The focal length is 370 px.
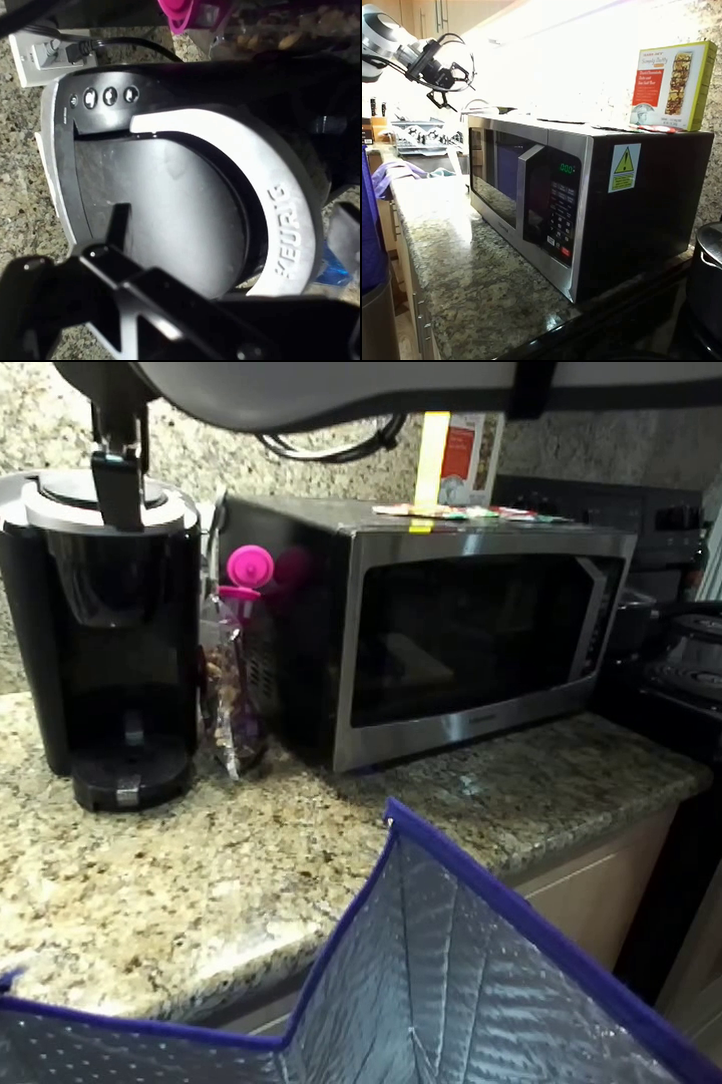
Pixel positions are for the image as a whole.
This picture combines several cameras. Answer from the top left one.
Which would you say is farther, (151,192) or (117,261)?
(151,192)

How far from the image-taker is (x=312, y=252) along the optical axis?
167 millimetres

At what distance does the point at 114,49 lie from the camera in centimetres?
54.0

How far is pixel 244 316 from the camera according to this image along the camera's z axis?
3.46 inches

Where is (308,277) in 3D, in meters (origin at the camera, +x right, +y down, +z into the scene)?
(0.059, 0.045, 0.171)

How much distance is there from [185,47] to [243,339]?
22.68 inches

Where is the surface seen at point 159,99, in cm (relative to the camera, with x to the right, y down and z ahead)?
(-1.4, -5.3, 24.3)

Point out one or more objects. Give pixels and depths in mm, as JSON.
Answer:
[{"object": "lid", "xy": [167, 190], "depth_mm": 208}, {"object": "silver handle", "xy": [281, 190], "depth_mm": 168}]

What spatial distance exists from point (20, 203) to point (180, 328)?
419mm

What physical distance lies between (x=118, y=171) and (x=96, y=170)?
0.029m

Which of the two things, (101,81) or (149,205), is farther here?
(101,81)

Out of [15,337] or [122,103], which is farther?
[122,103]

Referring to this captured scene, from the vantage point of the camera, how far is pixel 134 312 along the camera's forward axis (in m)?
0.092

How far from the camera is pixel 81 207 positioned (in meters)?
0.301

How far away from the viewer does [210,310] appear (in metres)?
0.083

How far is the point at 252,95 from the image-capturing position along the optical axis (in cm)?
29.3

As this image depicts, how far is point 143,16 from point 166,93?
9.18 inches

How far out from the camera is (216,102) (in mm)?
263
